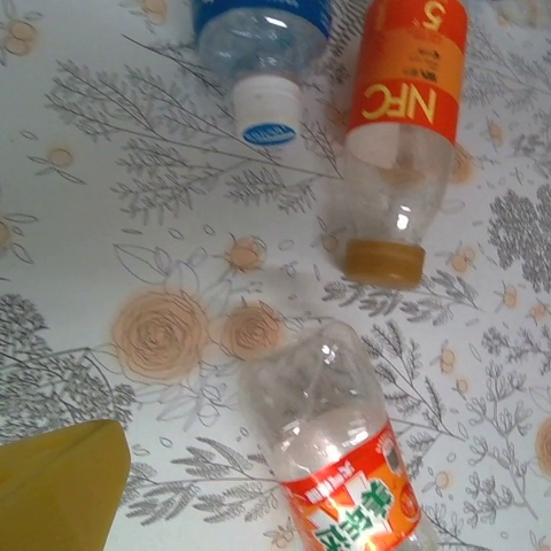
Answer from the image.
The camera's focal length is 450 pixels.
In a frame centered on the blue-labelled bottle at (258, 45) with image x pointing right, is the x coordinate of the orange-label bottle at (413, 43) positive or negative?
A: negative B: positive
B
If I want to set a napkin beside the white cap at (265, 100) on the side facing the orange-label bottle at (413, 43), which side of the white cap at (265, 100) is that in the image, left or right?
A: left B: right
B
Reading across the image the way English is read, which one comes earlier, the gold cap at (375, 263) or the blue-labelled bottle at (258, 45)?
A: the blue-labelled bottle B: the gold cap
A
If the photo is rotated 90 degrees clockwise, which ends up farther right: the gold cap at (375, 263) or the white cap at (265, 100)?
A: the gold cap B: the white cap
B
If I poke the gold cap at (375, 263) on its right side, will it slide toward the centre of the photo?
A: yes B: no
A
